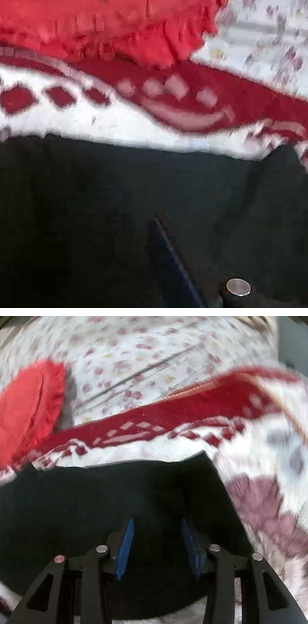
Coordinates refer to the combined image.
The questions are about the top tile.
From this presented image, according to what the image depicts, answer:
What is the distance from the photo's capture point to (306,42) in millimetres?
514

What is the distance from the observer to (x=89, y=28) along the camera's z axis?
11.45 inches

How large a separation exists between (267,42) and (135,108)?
0.322 metres

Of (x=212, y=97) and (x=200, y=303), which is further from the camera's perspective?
(x=212, y=97)

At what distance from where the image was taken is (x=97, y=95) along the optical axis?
258 millimetres

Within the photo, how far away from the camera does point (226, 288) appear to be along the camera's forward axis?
84 millimetres

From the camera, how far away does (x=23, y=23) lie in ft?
0.860

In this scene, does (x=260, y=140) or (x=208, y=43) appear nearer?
(x=260, y=140)

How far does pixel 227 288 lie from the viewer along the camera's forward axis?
3.32 inches

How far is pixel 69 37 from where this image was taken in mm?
285

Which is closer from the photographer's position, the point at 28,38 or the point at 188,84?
the point at 28,38

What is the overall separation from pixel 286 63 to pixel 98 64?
0.366 meters

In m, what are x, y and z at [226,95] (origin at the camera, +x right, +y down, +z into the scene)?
(0.078, -0.059, 0.351)

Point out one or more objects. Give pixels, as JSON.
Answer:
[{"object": "black pants", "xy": [115, 218]}]

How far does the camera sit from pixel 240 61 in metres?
0.497

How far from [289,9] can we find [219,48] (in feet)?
0.465

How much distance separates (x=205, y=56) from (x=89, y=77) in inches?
9.74

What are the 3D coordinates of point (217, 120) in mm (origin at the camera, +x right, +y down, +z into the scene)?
(58, -29, 307)
